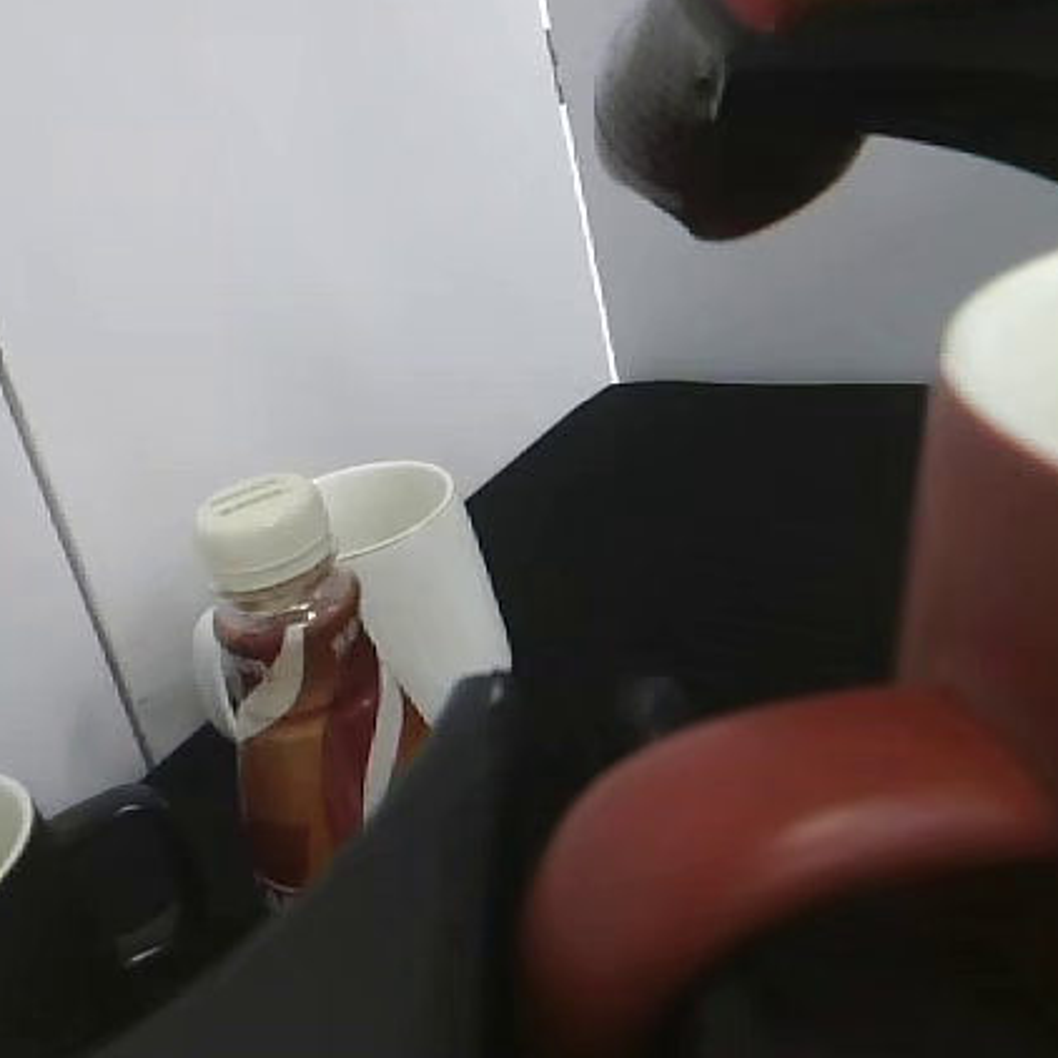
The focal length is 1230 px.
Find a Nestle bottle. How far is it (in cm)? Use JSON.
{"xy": [324, 728], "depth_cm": 31.3}
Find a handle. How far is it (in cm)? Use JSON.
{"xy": [926, 813], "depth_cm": 7.1}
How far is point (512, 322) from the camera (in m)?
0.731
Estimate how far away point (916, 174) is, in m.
0.693
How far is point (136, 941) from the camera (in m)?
0.367
